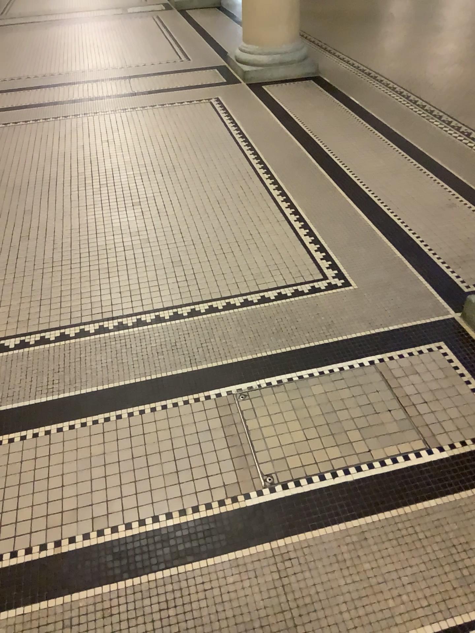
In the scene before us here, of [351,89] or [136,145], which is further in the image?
[351,89]

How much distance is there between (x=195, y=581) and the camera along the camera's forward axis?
1.37 metres

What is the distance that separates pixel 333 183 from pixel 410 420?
1.85 metres

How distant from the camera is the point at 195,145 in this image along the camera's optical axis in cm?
380

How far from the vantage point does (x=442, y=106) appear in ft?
13.8

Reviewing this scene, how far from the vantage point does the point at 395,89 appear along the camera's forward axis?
4660mm

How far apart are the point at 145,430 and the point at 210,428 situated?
221 mm

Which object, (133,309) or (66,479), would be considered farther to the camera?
(133,309)

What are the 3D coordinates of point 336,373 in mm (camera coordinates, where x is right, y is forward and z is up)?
(374, 1958, -238)

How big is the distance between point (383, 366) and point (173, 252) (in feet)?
4.05

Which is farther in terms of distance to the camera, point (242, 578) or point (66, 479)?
point (66, 479)

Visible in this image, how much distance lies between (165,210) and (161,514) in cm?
191

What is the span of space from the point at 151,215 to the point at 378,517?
2.08m

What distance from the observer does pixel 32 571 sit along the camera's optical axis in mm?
1422

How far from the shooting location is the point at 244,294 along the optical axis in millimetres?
2381

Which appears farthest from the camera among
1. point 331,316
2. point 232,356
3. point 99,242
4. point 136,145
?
point 136,145

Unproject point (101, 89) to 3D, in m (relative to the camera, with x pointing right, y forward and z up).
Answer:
(-1.26, 4.89, 2.06)

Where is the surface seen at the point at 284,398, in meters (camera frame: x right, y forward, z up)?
(0.17, 1.88, -0.32)

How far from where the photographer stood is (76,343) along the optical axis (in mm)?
2168

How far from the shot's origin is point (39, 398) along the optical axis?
1.93m

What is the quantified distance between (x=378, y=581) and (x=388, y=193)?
2266mm

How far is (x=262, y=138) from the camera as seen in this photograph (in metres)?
3.85

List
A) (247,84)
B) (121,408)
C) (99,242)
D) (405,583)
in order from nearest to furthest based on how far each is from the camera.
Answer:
(405,583) < (121,408) < (99,242) < (247,84)
